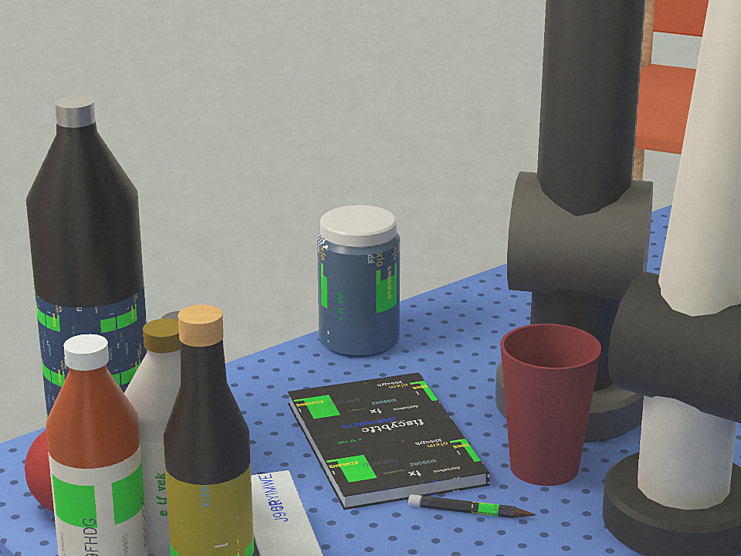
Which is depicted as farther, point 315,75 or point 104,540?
point 315,75

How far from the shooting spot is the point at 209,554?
44.33 inches

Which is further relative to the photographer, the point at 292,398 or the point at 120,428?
the point at 292,398

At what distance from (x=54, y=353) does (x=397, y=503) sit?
11.89 inches

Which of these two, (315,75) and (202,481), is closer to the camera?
(202,481)

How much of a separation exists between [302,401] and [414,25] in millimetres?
3818

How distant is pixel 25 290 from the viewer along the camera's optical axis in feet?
10.82

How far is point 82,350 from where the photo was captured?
3.609 ft

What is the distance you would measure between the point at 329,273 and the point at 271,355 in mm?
103

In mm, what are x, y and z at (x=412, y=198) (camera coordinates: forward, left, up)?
(3763, -99, 188)

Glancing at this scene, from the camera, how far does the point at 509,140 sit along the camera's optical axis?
13.526 ft

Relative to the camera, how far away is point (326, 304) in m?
1.51

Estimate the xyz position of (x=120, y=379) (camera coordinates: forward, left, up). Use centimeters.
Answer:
(130.2, 20.4, -8.3)

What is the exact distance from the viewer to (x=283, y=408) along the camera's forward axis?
1435 mm

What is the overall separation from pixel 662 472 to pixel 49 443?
0.46m

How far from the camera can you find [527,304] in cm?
163.0

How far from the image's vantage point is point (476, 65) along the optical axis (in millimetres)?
4723
